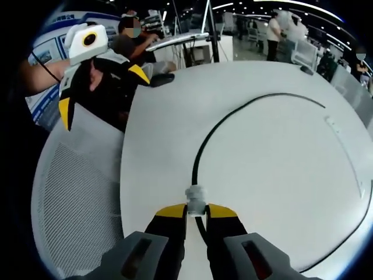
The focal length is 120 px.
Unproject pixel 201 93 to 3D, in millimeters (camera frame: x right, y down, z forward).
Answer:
(26, -143, 326)

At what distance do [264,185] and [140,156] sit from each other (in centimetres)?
23.6

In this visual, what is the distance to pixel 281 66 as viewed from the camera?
1.410 ft

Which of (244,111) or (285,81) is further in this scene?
(285,81)

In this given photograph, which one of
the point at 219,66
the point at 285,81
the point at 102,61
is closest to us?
the point at 102,61

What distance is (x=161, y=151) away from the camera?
23.6 cm

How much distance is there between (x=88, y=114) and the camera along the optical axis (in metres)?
0.222

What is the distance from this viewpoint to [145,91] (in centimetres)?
40.0

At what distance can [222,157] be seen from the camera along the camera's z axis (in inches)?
8.18

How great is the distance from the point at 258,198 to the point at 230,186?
5.1 cm

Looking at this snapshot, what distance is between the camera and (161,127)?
274mm

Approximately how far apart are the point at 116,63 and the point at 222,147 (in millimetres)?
249

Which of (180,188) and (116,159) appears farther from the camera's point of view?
(116,159)

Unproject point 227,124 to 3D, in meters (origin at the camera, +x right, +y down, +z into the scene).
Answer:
(0.074, -0.044, 0.248)

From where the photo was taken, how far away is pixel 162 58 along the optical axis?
1380 mm

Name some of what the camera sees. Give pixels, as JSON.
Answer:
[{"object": "small white plastic cable gland", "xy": [197, 198]}]

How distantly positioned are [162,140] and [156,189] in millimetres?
103

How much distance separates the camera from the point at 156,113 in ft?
1.013
